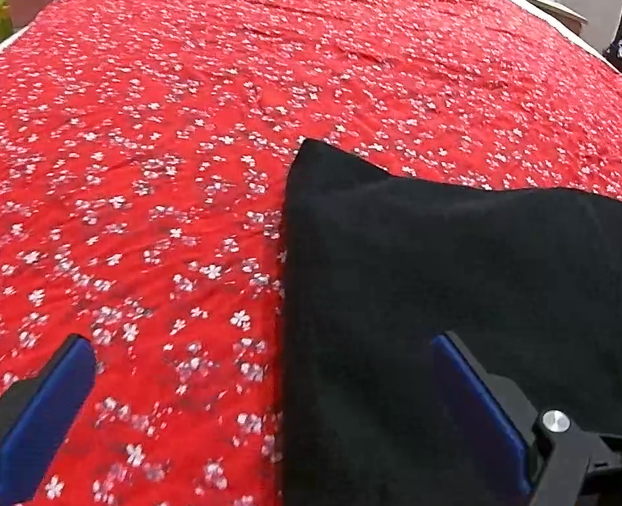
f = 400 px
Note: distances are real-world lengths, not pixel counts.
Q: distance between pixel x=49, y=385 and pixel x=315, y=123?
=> approx 32.8 cm
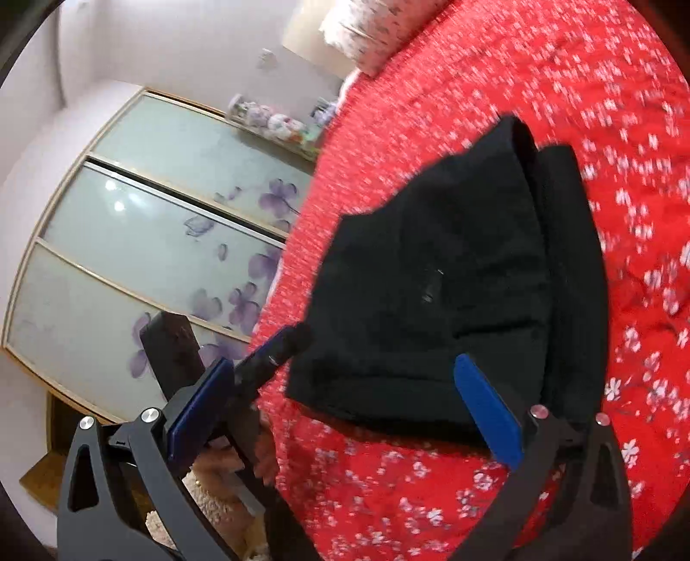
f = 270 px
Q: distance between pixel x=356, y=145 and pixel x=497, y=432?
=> approx 71.8 cm
